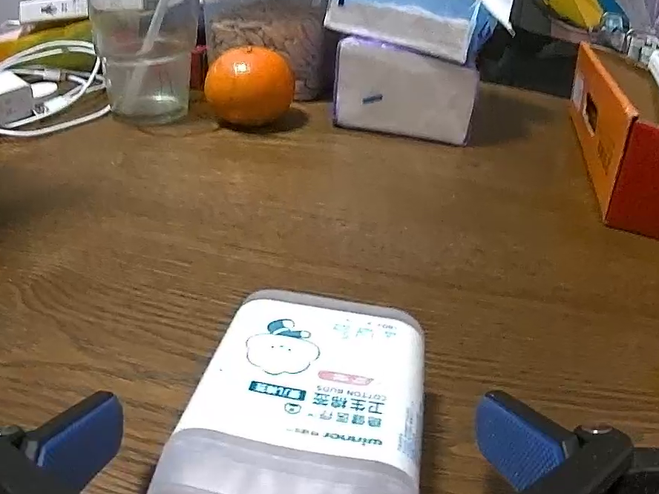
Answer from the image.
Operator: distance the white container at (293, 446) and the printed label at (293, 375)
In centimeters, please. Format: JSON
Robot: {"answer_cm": 2.4}
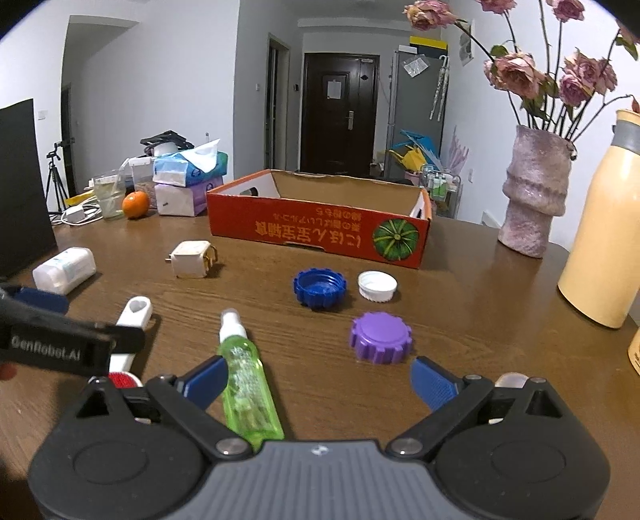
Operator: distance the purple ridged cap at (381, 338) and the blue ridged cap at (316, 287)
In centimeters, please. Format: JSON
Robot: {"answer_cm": 10.1}
